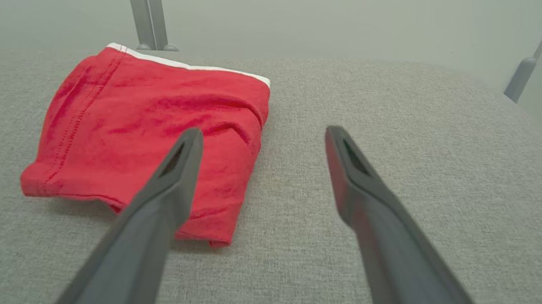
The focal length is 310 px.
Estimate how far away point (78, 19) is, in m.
0.751
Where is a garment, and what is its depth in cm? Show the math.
Location: (134, 96)
Edge pixels: (48, 108), (253, 166)
Size in pixels = √((253 − 48)² + (166 − 108)²) = 213 px
Real size ≈ 15.3 cm
Depth = focal length × real size ÷ size in pixels = 310 × 15.3 ÷ 213 = 22.3 cm
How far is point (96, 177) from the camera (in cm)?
19.4
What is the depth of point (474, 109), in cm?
33.2
